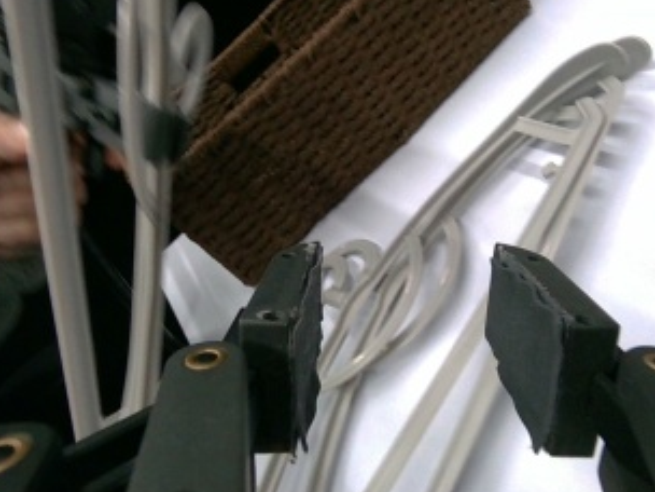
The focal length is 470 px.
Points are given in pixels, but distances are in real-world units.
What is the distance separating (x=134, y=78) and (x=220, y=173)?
6.01 inches

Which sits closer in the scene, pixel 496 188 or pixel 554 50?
pixel 496 188

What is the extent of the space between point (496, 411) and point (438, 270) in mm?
103

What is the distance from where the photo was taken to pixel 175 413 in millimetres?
62

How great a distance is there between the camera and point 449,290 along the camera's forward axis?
10.84 inches

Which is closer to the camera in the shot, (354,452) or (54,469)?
(54,469)

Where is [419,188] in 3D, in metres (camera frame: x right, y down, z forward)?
(0.074, -0.046, 0.370)

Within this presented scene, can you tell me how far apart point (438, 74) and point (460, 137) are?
0.073 m

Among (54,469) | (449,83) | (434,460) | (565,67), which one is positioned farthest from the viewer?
(449,83)

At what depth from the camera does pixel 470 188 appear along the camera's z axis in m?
0.316

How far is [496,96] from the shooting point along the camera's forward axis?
38.7cm

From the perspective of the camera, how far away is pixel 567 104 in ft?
0.982

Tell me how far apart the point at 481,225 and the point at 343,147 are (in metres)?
0.148

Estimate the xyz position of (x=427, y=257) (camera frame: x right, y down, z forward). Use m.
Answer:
(0.069, 0.008, 0.317)

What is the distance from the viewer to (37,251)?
11.30 inches

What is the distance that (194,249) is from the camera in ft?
1.743

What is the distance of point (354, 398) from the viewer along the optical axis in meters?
0.282

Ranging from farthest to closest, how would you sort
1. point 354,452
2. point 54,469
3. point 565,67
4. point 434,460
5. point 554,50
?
point 554,50 → point 565,67 → point 354,452 → point 434,460 → point 54,469

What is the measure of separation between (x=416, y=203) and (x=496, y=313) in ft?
0.861

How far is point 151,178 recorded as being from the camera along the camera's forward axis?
21.0cm

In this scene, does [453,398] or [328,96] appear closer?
[453,398]

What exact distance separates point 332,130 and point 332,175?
3.9cm

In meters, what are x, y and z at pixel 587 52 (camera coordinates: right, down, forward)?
(0.167, -0.124, 0.287)
